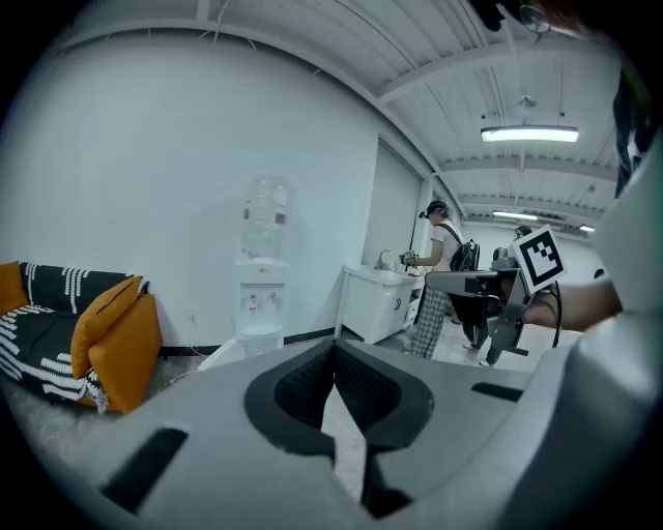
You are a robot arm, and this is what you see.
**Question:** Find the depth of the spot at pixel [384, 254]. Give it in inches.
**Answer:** 71 in

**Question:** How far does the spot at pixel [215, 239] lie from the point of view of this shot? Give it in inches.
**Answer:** 36 in

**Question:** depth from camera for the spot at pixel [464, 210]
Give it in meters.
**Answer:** 3.58 m

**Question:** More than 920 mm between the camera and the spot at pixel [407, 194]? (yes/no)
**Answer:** yes

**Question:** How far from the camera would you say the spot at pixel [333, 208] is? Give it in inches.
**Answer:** 54 in

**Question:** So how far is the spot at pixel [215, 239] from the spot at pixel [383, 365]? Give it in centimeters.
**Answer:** 118 cm

